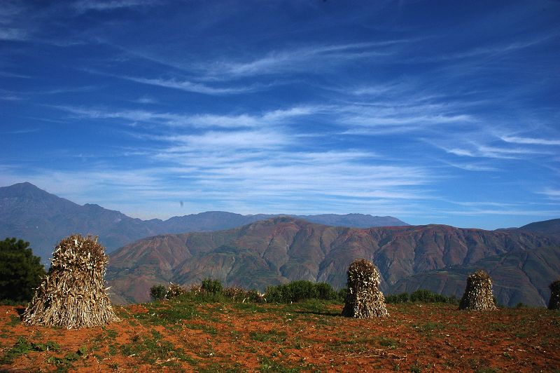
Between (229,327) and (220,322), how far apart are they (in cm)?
108

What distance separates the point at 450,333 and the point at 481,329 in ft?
5.88

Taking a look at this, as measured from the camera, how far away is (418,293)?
31.4 metres

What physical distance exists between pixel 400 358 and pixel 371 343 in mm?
1958

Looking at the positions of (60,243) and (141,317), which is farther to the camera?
(141,317)

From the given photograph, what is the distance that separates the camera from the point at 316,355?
1237 cm

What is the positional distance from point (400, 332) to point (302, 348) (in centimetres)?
483

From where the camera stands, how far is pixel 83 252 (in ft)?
47.5

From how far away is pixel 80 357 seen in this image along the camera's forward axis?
10.8 m

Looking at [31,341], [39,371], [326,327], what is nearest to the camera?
[39,371]

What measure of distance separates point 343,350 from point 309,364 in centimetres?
201

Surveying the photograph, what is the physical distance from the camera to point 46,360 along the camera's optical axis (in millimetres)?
10188

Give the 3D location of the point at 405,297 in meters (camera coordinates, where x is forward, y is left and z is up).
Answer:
(31.16, -10.92, -9.64)

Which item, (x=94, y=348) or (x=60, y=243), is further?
(x=60, y=243)

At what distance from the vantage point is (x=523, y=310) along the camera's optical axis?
21984 millimetres

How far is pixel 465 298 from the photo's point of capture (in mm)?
23125

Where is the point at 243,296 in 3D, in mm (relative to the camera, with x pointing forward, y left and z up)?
(26453, 2711, -8132)

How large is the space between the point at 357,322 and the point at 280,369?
7814mm

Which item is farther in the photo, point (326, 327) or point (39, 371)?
point (326, 327)

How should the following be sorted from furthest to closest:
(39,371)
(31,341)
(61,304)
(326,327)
1. (326,327)
2. (61,304)
3. (31,341)
4. (39,371)

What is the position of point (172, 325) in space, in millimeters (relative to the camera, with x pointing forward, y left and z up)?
(15938, 4775, -6175)

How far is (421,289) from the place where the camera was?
31625mm

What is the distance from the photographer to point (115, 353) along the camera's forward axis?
11.5 m
